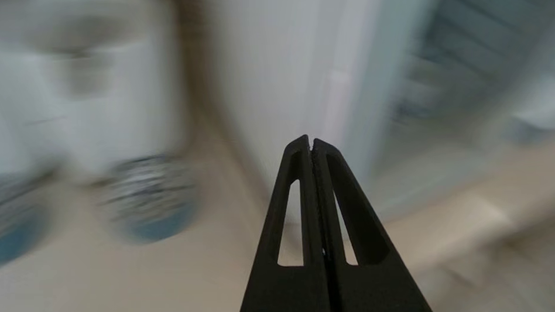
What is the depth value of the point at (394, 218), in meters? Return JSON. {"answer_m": 0.614}
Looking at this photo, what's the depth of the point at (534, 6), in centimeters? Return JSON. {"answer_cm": 51.2}
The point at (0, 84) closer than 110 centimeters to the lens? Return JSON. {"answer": true}
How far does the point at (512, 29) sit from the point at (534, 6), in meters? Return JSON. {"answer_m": 0.039}
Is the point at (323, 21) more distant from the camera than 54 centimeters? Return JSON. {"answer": false}
